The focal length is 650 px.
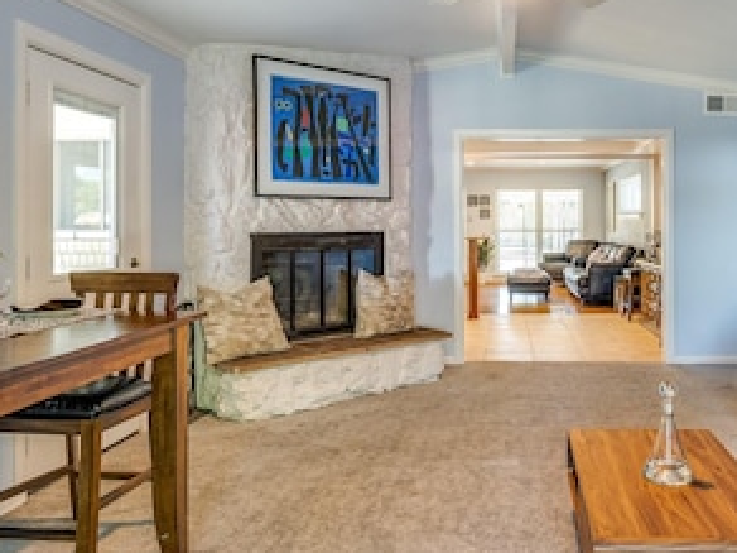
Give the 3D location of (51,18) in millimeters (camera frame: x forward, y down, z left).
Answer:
(3527, -1301, 1512)

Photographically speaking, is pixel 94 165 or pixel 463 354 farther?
pixel 463 354

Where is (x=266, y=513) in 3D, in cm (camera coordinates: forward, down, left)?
(301, 99, 38)

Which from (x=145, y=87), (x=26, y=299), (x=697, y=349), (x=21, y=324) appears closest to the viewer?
(x=21, y=324)

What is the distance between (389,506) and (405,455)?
1.95ft

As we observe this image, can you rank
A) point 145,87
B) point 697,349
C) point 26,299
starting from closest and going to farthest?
point 26,299 < point 145,87 < point 697,349

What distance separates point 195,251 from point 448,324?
6.96ft

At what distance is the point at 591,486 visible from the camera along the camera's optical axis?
2.05 m

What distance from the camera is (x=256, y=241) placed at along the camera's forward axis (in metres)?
4.94

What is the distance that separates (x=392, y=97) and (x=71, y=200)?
8.27ft

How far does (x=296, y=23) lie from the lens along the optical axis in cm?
436

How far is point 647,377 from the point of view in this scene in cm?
484

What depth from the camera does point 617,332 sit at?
22.7ft

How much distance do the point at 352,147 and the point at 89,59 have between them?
1956 mm

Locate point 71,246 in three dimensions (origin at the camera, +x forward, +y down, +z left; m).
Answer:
(3.84, -0.19, 1.50)

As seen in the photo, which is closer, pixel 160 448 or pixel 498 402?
pixel 160 448

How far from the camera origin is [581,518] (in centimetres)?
215

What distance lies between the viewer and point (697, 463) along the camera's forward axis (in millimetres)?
2139

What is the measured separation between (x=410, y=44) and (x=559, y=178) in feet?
28.1

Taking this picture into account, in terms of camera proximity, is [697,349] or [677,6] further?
[697,349]

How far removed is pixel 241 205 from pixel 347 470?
7.27ft

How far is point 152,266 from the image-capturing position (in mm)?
4538

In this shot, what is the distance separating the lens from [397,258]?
5447mm
